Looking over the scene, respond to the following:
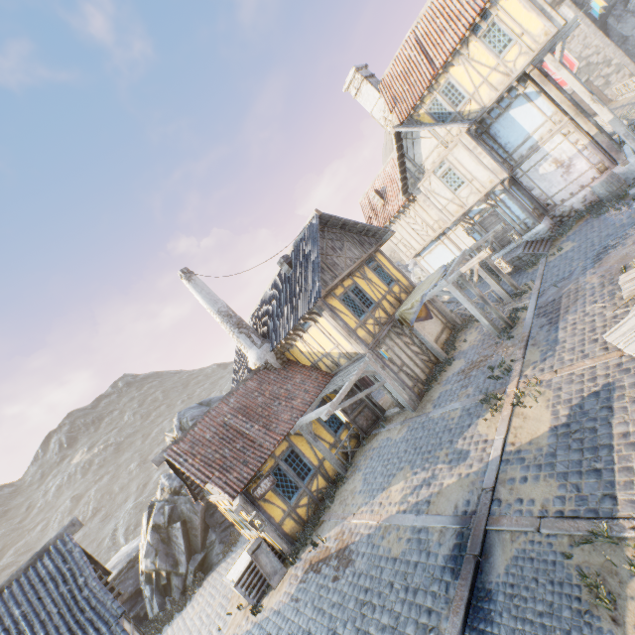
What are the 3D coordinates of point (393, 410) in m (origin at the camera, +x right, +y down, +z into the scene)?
(3.36, 4.11, 14.07)

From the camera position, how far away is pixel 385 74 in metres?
18.6

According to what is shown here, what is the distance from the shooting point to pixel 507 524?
5.95 metres

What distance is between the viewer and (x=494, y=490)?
6770 mm

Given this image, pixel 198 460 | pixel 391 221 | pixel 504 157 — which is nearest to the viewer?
pixel 198 460

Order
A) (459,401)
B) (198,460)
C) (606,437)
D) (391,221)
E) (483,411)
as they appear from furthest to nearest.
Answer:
(391,221) > (198,460) > (459,401) > (483,411) > (606,437)

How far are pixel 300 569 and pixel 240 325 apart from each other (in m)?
10.3

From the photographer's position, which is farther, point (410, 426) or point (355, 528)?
point (410, 426)

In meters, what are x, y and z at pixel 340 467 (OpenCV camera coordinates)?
(0.96, 6.16, 13.02)

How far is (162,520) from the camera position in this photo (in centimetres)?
1766

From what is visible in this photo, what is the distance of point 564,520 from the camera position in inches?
207

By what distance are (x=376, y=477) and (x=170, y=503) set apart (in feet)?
45.2

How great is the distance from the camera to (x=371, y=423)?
567 inches

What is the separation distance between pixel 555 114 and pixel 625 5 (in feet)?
128

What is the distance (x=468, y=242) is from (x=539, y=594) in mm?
19254

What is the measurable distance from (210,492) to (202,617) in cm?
466

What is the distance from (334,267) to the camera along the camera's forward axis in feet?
46.0

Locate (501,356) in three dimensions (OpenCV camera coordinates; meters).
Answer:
(6.33, 1.35, 10.91)

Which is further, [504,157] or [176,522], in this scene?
[176,522]

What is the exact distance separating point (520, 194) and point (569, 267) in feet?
20.9

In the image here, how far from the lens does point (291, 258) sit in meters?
15.7

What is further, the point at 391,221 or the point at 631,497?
the point at 391,221

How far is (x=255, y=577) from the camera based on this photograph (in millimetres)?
11031
